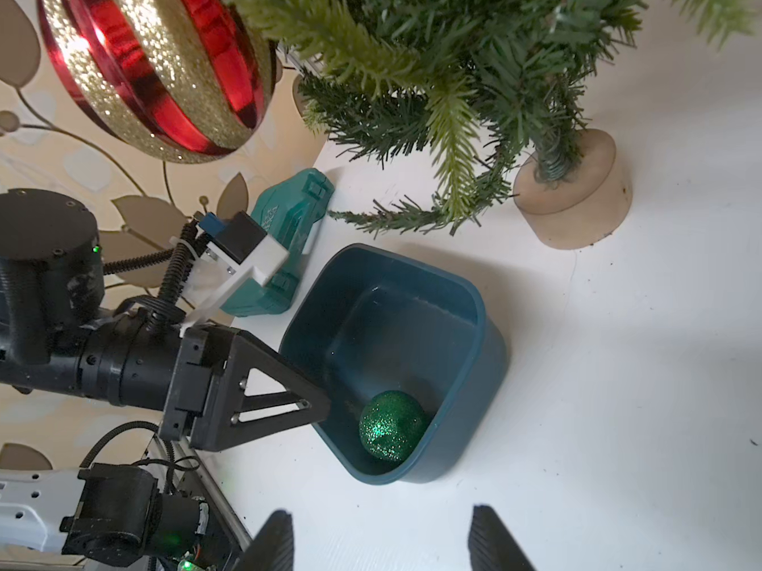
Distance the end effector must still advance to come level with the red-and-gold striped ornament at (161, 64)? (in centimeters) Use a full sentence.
The gripper's remaining advance to be level with the red-and-gold striped ornament at (161, 64) is 8.3 centimeters.
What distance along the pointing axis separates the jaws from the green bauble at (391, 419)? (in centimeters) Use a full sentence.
The remaining forward travel before the fingers are even with the green bauble at (391, 419) is 18.0 centimeters.
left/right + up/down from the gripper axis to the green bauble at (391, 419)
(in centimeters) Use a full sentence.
Move the gripper 1.6 centimeters to the right and 12.0 centimeters down.
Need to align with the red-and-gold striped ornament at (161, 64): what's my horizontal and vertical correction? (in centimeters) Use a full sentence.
For the TCP to aim directly at the red-and-gold striped ornament at (161, 64), the required in-plane correction is 7.0 centimeters to the left and 10.1 centimeters up.
